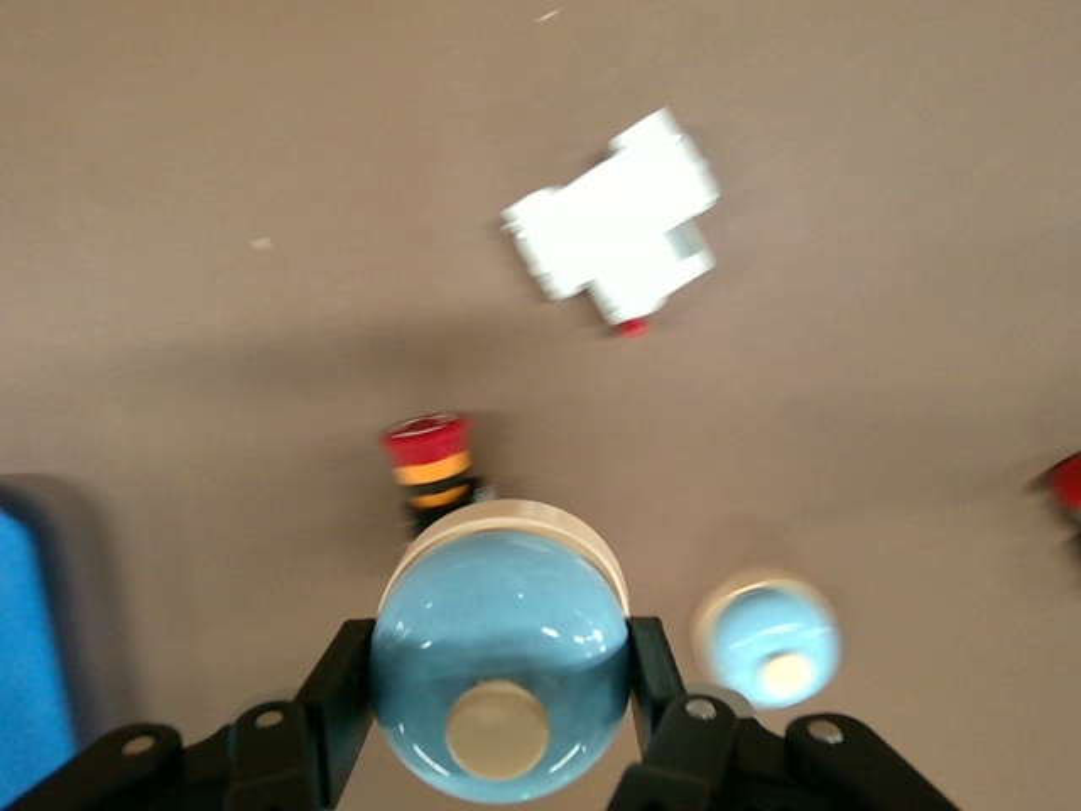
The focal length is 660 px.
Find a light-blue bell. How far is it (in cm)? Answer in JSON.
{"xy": [500, 664], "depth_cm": 12.5}
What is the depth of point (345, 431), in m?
0.326
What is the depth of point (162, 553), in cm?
34.0
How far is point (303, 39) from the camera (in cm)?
29.2
